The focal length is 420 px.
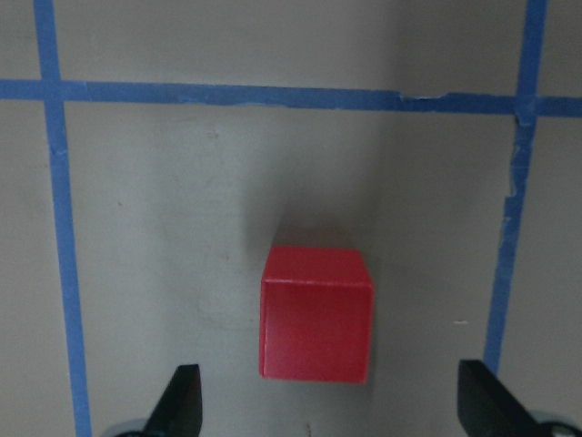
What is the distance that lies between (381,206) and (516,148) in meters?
0.072

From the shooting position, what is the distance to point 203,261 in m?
0.229

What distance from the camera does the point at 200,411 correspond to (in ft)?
0.477

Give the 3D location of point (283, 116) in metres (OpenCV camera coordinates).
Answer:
(-0.005, -0.051, 0.210)

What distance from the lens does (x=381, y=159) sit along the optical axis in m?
0.214

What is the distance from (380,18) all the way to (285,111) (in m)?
0.062

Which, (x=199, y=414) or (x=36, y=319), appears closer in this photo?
(x=199, y=414)

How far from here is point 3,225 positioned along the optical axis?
0.742ft

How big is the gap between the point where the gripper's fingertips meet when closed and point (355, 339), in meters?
0.027

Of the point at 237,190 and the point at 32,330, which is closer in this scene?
the point at 237,190

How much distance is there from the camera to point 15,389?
0.821ft

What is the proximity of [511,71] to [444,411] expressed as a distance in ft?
0.622

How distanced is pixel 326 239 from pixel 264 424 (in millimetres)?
120

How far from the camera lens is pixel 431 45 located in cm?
20.0

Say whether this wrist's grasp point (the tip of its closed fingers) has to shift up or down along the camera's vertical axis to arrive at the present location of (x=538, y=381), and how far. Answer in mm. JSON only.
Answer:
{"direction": "down", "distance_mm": 35}

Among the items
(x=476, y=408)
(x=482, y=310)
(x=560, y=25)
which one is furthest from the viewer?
(x=482, y=310)

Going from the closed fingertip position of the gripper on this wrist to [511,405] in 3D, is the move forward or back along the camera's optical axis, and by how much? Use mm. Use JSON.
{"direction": "back", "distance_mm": 47}

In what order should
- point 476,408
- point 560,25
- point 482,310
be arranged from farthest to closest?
1. point 482,310
2. point 560,25
3. point 476,408

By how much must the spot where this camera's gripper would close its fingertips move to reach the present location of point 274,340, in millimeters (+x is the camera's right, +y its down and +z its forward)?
(-21, -5, 23)

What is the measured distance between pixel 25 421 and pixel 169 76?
22.5cm

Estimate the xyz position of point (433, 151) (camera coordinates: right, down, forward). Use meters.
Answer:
(0.070, -0.034, 0.212)

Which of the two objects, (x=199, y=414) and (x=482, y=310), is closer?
(x=199, y=414)

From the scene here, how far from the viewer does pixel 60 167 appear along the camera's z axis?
21.8 cm

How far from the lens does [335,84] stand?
20.5cm

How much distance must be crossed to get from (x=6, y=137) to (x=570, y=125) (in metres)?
0.284

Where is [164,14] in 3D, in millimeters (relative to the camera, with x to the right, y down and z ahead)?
(-61, -98, 200)

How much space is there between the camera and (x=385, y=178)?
0.708ft
